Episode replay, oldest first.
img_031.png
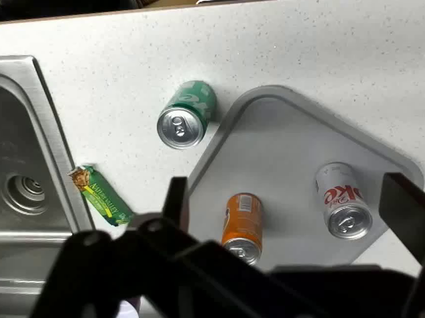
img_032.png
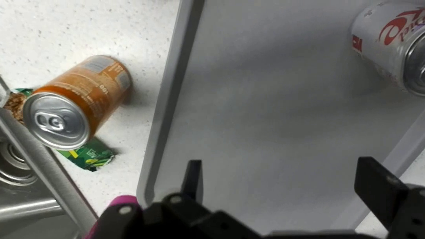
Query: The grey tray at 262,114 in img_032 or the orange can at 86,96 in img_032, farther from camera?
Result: That's the grey tray.
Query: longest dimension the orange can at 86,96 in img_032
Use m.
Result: It's 0.109 m long.
